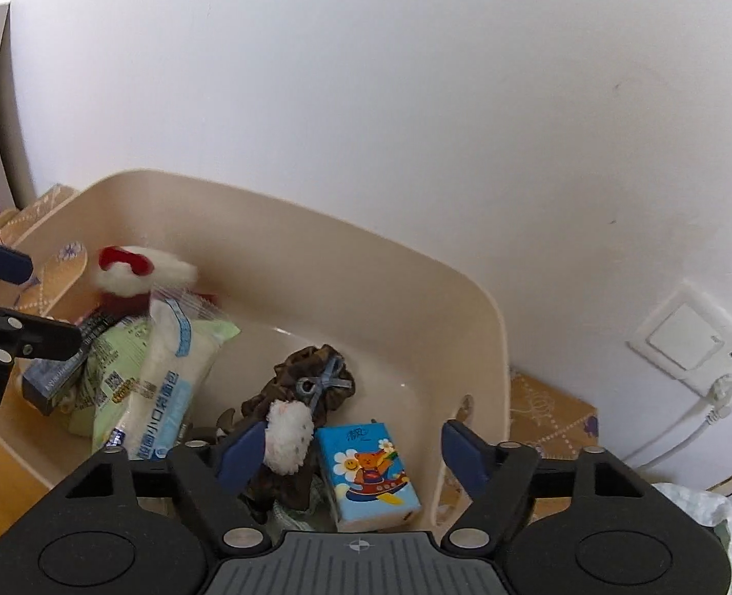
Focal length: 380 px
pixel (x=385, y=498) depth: 188 mm
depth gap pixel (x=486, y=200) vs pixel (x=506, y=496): 208 mm
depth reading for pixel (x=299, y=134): 285 mm
